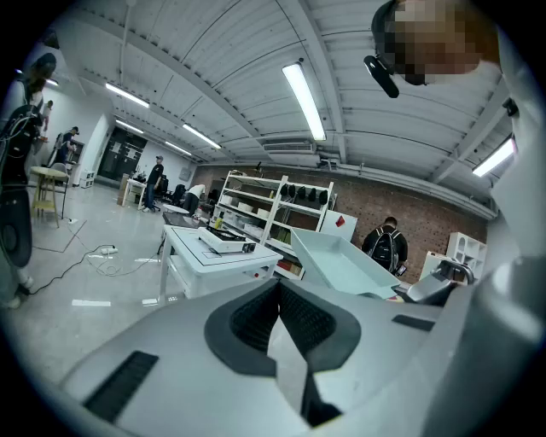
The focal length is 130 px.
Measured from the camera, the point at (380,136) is 1.56 m away.
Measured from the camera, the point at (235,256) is 0.77 m away.
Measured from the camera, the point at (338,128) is 1.67 m away.
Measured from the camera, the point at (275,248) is 3.17 m away.
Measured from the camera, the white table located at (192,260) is 0.51 m away.
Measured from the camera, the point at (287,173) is 3.48 m away.
